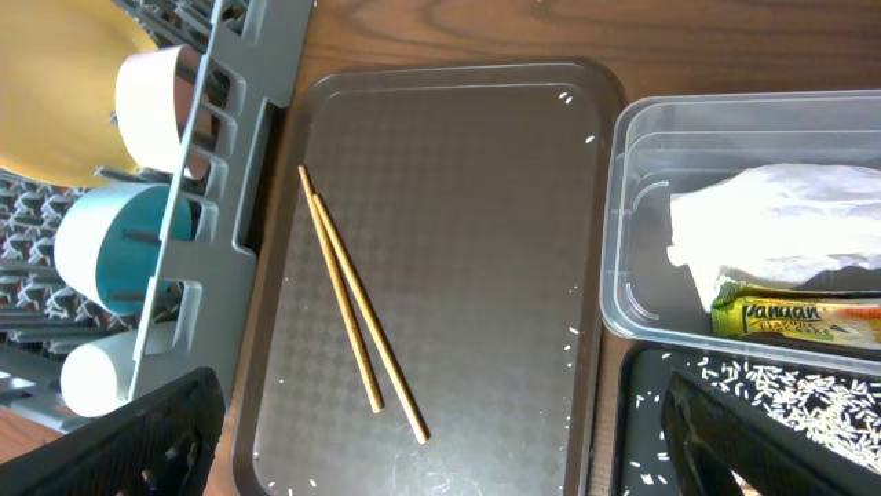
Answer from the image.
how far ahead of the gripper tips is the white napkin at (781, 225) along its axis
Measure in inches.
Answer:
The white napkin at (781, 225): 7.3 in.
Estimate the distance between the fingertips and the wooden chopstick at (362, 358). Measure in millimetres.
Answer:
roughly 299 mm
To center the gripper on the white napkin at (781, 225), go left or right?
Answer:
Confirmed: right.
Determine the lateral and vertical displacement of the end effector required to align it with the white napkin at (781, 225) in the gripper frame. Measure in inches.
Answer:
Move the gripper 8.4 in right and 1.2 in down.
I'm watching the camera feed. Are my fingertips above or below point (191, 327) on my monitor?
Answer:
The fingertips appear below point (191, 327) in the picture.
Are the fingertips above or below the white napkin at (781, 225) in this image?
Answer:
In the image, the fingertips are below the white napkin at (781, 225).
